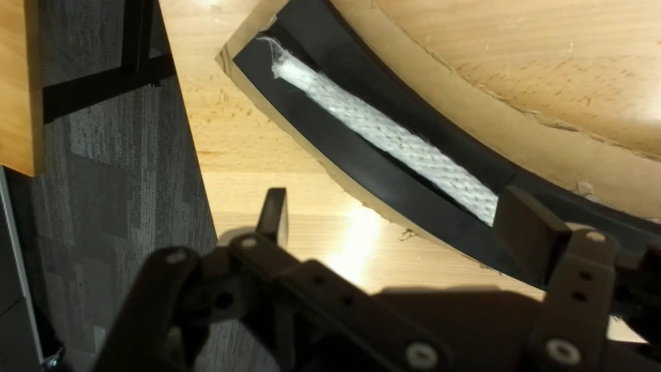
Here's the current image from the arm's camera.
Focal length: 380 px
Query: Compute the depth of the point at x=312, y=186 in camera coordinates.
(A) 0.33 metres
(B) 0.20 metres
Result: (A)
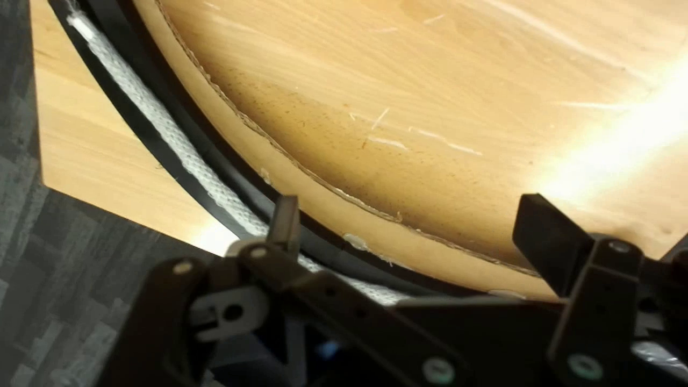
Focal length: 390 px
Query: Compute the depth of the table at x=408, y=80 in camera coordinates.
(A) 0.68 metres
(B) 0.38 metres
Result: (B)
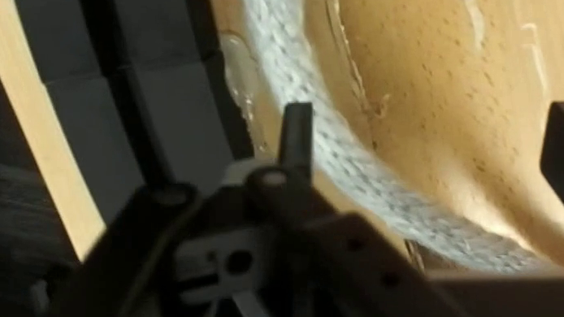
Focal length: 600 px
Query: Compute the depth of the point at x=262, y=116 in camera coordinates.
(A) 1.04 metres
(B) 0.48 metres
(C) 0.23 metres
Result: (C)
